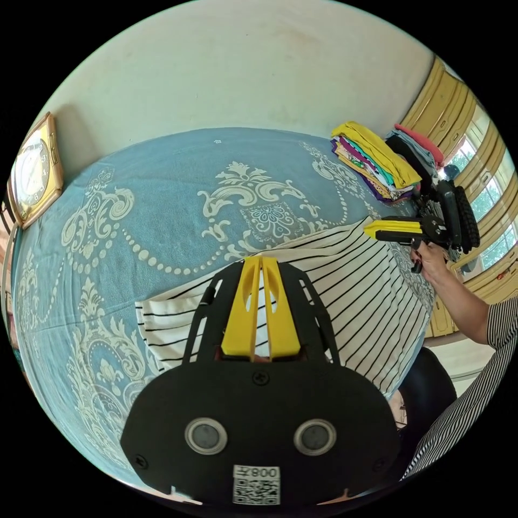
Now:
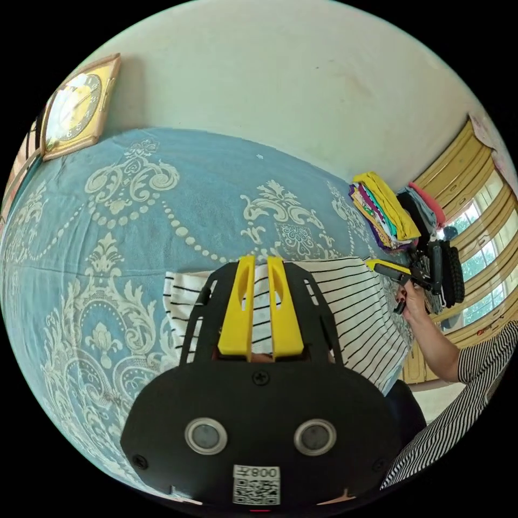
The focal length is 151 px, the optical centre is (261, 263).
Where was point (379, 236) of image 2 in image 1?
[375, 189]
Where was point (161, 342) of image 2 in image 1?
[149, 366]
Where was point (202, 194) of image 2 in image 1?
[157, 207]
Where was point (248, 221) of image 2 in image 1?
[209, 218]
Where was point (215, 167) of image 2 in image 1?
[168, 172]
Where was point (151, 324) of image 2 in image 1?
[137, 351]
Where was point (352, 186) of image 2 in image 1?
[334, 141]
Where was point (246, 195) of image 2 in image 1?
[203, 189]
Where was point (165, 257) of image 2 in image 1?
[133, 286]
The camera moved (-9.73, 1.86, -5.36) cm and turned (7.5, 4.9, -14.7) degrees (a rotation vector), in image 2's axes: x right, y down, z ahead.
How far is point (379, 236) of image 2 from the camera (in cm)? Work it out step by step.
Same point in image 1: (375, 189)
Lens distortion: too large to triangulate
Depth by eye: about 78.2 cm
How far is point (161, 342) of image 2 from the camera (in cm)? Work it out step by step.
Same point in image 1: (149, 366)
Lens distortion: too large to triangulate
Depth by eye: about 21.1 cm
